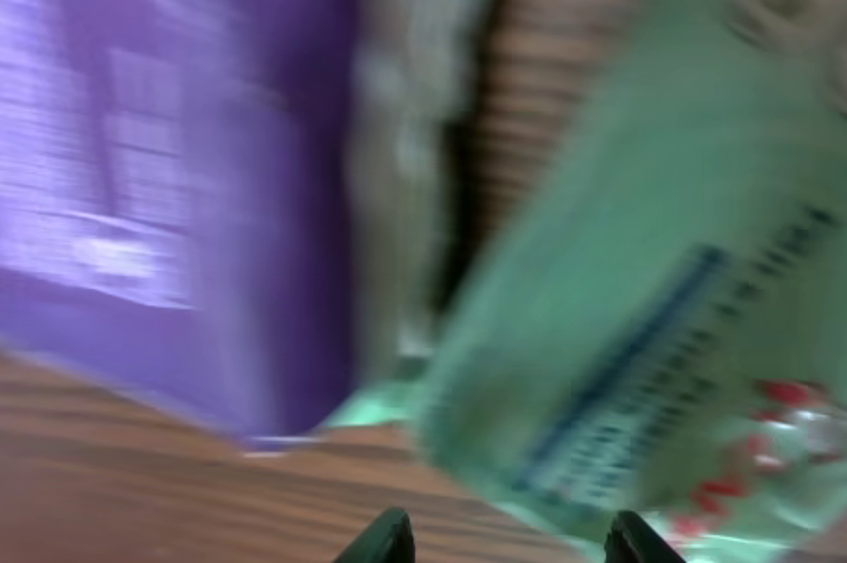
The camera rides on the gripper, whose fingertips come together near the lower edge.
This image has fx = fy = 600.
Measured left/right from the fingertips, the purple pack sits 4 cm left.
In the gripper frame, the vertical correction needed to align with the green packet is 4 cm up.
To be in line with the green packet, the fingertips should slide 4 cm right.
